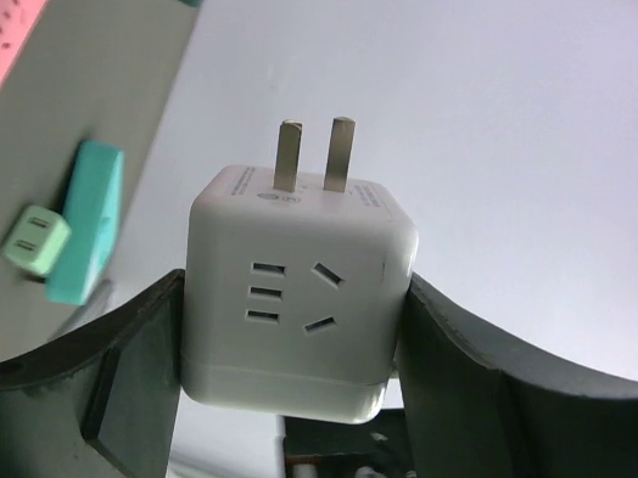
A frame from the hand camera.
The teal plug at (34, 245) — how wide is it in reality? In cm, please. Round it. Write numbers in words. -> four centimetres
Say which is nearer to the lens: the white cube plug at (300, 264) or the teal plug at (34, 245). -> the white cube plug
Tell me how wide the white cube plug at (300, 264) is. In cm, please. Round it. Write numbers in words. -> five centimetres
